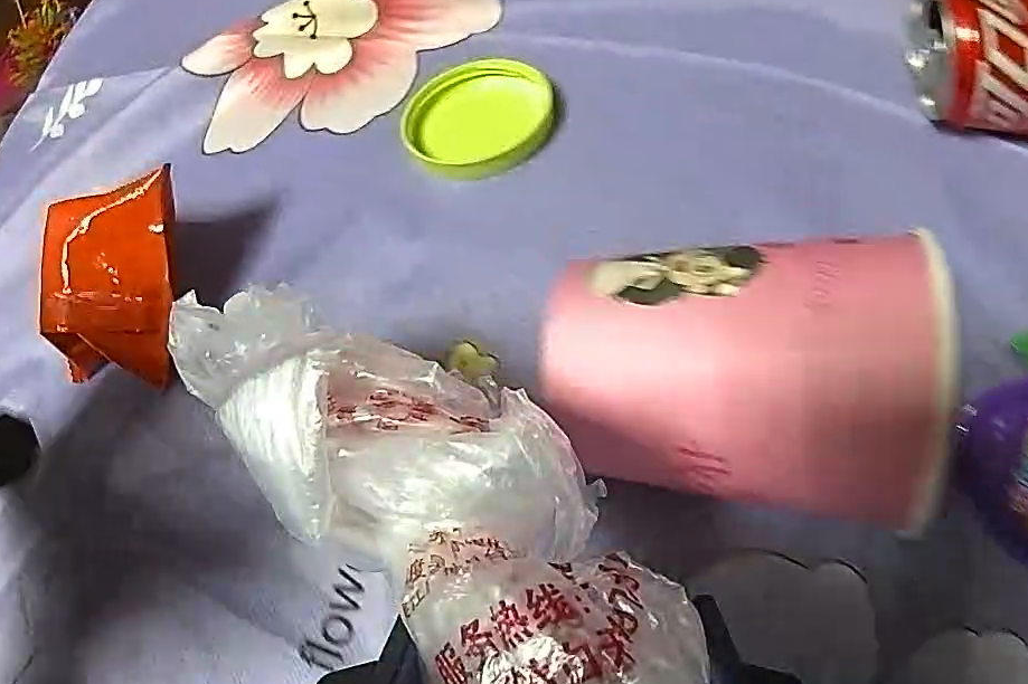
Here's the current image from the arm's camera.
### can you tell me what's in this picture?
a clear plastic bag with red chinese print sits at the gripper, with a pink cup on its side, a green lid, an orange wrapper and part of a red can around it.

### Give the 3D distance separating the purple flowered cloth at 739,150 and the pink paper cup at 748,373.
The straight-line distance between the purple flowered cloth at 739,150 and the pink paper cup at 748,373 is 12.0 cm.

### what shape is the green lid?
it's round, like a shallow disc with a raised rim.

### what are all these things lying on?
they're on a purplish cloth printed with big flowers.

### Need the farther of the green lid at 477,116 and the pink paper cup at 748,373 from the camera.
Comparing the pink paper cup at 748,373 and the green lid at 477,116, the more distant object is the green lid.

